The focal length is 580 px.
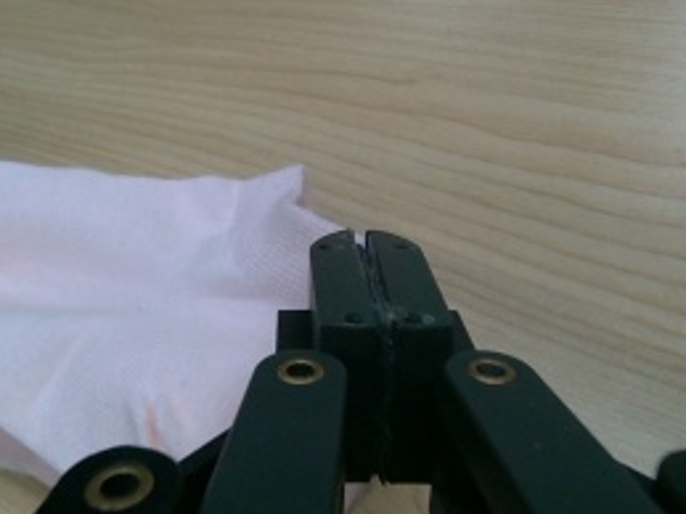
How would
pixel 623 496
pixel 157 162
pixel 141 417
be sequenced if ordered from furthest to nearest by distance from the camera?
pixel 157 162 > pixel 141 417 > pixel 623 496

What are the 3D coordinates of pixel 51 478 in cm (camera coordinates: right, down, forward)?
(-7.4, 5.6, 14.2)

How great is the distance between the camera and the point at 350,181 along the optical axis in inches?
7.48

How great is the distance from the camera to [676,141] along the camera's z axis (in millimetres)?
172

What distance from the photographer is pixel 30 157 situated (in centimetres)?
23.6

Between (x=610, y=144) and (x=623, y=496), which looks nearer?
(x=623, y=496)

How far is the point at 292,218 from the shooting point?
0.534ft

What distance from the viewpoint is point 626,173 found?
17.0 centimetres

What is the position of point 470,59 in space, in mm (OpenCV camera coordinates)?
(46, -72, 212)

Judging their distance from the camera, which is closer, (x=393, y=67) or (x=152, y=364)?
(x=152, y=364)

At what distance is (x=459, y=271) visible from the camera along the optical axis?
162 mm

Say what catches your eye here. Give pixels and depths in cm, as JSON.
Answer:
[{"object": "socks", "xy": [43, 316], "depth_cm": 16.5}]

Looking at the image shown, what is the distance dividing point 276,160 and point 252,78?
0.05 m

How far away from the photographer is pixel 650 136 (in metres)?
0.17

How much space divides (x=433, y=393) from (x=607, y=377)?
78 mm

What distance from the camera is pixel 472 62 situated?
211 millimetres

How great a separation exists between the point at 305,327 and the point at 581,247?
0.10 m

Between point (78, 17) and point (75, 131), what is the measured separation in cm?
9.9
